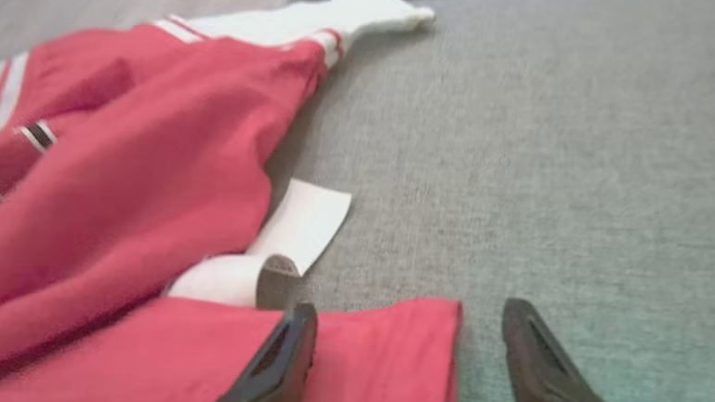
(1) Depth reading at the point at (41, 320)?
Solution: The depth is 0.120 m.
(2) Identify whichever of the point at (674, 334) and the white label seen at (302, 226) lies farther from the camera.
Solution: The farther one is the white label seen at (302, 226).
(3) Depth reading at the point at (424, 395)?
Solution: 0.092 m from the camera.
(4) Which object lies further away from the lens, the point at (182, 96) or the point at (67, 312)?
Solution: the point at (182, 96)
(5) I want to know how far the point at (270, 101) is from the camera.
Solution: 0.170 m.
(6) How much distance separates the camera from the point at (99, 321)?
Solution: About 0.128 m from the camera.
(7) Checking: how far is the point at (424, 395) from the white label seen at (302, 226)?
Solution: Best guess: 0.076 m.
